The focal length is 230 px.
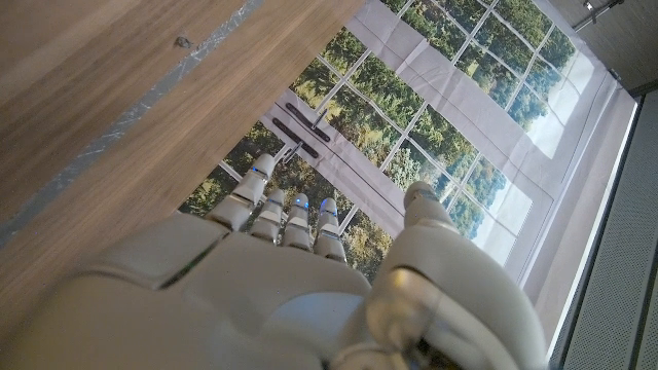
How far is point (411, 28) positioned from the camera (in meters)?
0.655

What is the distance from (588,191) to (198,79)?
3.422ft

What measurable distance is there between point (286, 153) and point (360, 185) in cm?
18.3

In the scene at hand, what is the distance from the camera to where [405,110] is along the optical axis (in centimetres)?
60.3

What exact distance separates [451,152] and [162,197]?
0.652m

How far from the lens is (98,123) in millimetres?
193

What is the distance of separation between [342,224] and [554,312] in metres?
0.619

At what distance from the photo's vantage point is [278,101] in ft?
1.735

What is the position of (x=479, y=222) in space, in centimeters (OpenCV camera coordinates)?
(38.8, 7.2, 60.5)

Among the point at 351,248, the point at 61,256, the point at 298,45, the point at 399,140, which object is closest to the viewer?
the point at 61,256

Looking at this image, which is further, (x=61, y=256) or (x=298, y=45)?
(x=298, y=45)

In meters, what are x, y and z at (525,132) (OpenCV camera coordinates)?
(0.574, -0.169, 0.681)

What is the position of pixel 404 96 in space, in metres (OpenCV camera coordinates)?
(0.190, -0.240, 0.610)

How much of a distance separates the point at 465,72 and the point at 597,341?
1.257 m

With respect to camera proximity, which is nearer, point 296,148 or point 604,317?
point 296,148

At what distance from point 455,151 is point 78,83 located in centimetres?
68.7

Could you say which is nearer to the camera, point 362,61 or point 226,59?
point 226,59

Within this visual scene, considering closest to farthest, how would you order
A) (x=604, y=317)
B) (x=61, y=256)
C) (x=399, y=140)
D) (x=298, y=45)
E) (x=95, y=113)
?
(x=95, y=113) → (x=61, y=256) → (x=298, y=45) → (x=399, y=140) → (x=604, y=317)

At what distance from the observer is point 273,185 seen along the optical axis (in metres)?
0.497

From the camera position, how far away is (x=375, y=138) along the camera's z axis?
56.8 cm

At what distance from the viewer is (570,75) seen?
0.754 metres

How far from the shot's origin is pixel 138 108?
217 mm

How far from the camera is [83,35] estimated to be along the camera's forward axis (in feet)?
0.480
